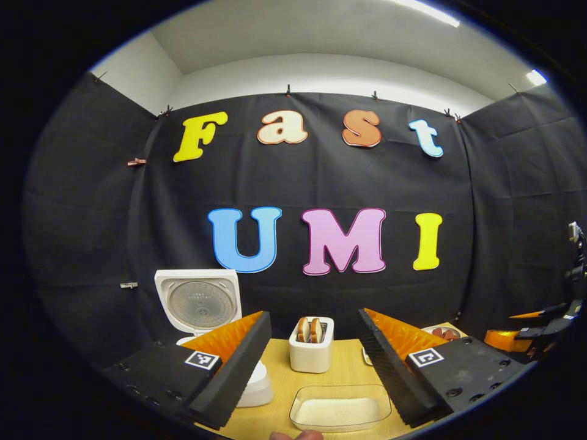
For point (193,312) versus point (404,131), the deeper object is point (404,131).
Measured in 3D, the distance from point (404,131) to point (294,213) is 75.7cm.
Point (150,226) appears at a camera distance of 81.2cm.
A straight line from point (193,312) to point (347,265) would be 61.4cm long.
